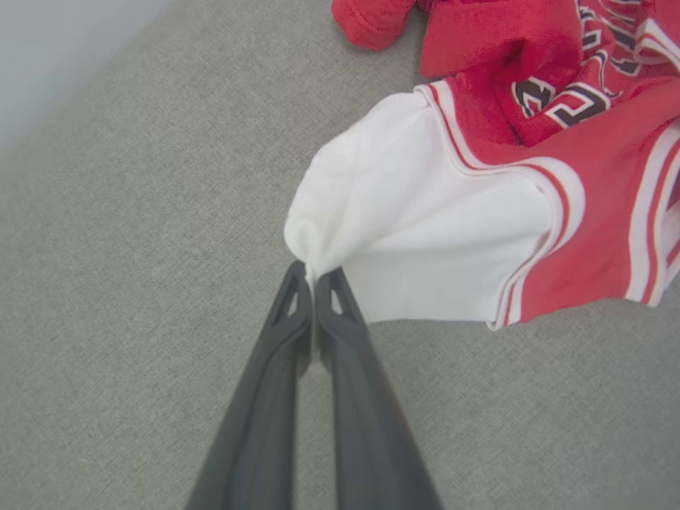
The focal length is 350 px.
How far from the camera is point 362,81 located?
229mm

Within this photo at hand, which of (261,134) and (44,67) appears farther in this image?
(44,67)

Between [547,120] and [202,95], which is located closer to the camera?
[547,120]

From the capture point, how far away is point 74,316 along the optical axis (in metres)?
0.23

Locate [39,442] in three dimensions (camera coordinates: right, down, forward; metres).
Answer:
(-0.200, 0.125, 0.220)

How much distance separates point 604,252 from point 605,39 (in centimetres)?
12.6

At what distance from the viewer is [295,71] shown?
0.788ft

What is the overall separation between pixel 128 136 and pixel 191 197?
86mm

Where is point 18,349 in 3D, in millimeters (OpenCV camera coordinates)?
(-230, 68, 236)

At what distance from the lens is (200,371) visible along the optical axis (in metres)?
0.21

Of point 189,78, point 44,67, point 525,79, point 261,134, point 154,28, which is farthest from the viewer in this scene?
point 44,67

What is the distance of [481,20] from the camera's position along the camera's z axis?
0.18m

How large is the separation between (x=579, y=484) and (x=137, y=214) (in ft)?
1.03

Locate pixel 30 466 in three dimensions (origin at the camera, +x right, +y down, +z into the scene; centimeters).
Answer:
(-20.5, 14.1, 21.8)

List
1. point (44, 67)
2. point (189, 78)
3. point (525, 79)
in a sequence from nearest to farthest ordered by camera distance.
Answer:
point (525, 79) < point (189, 78) < point (44, 67)

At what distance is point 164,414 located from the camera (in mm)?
208

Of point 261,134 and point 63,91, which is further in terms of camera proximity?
point 63,91

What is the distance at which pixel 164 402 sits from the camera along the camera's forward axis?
209mm

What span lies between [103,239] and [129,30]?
338 millimetres

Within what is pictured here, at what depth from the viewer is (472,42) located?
0.18 m

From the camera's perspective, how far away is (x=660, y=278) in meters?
0.17

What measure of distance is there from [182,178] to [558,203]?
0.731 ft

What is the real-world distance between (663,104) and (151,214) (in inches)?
11.82
